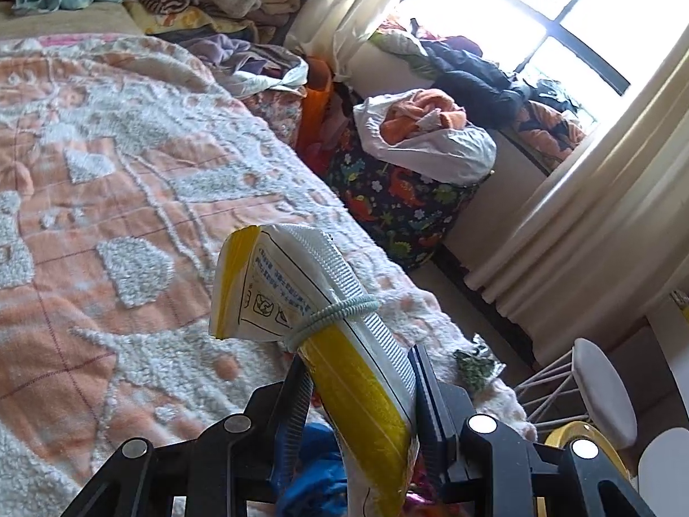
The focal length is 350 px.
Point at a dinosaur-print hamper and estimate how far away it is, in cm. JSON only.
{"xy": [404, 209], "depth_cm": 109.0}
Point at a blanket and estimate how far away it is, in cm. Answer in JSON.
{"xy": [78, 179], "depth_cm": 19.8}
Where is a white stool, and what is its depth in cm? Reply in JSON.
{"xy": [586, 372], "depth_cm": 69.6}
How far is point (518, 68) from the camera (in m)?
1.635
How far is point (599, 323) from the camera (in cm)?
110.1
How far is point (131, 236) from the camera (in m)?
0.201
